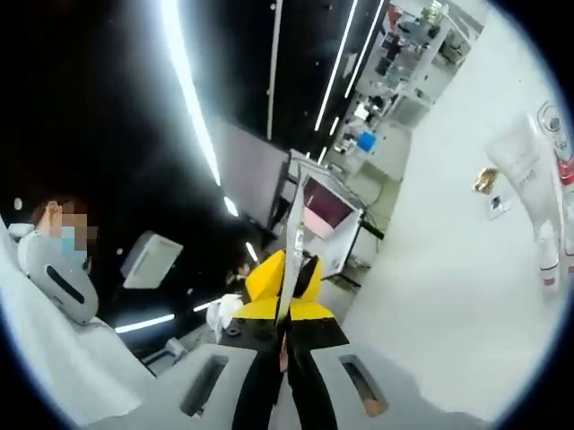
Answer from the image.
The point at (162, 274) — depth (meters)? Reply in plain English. The estimated depth of the point at (162, 274) from the camera is 2.5 meters.
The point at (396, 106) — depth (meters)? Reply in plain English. The estimated depth of the point at (396, 106) from the camera is 1.4 meters.
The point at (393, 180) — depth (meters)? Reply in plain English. The estimated depth of the point at (393, 180) from the camera is 2.9 meters.
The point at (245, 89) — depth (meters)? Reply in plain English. The estimated depth of the point at (245, 89) from the camera is 2.4 meters.
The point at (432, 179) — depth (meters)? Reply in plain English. The estimated depth of the point at (432, 179) from the camera is 0.5 meters.
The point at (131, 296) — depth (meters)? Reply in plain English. The estimated depth of the point at (131, 296) from the camera is 2.3 meters.
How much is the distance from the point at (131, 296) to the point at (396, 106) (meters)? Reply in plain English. Taking depth into account, the point at (131, 296) and the point at (396, 106) are 4.6 meters apart.
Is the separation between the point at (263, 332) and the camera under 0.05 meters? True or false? false
